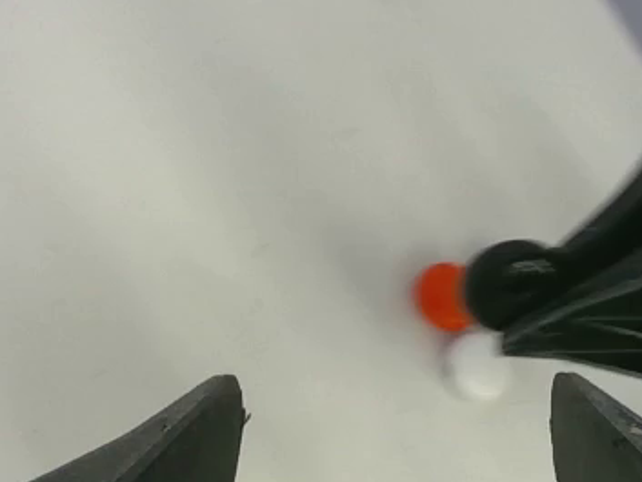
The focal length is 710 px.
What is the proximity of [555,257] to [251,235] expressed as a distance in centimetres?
21.2

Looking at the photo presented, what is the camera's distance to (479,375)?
0.47 metres

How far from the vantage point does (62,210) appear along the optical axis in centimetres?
41.8

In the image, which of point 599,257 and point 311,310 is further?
point 311,310

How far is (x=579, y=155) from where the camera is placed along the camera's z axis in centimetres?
62.2

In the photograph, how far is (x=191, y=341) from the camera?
1.362 feet

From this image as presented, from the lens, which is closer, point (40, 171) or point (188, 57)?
point (40, 171)

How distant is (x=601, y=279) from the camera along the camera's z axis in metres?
0.29

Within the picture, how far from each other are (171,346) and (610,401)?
1.057 ft

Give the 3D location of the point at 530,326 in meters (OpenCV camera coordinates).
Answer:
(0.092, 0.038, 0.304)

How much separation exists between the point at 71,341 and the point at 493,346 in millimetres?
267

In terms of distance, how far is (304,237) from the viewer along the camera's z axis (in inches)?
18.65

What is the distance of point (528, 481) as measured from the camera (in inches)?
18.27

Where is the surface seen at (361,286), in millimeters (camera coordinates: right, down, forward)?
(27, 31, 476)

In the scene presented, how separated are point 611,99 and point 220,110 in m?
0.40

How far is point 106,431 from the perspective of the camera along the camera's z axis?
378 millimetres

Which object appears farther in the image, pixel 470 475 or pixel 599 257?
pixel 470 475

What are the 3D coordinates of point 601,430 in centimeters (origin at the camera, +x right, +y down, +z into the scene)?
(4.3, 2.9, 10.4)

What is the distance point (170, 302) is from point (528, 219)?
298 millimetres

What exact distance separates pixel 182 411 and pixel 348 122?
0.43 metres

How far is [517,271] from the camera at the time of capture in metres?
0.30

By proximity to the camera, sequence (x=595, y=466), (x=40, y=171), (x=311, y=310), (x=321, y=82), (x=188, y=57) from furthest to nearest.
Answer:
(x=321, y=82)
(x=188, y=57)
(x=311, y=310)
(x=40, y=171)
(x=595, y=466)

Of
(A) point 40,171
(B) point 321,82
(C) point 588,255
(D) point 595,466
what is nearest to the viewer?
(D) point 595,466
